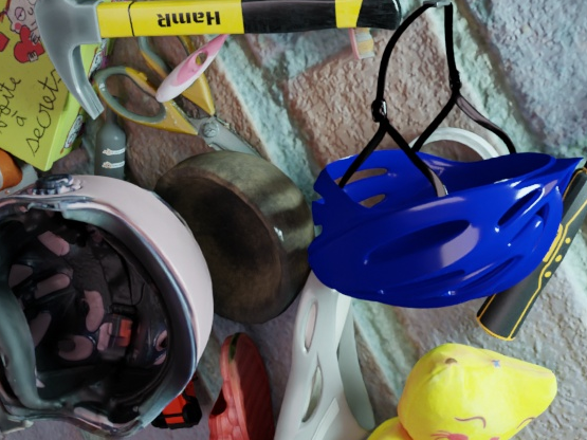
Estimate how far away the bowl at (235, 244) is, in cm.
88.1
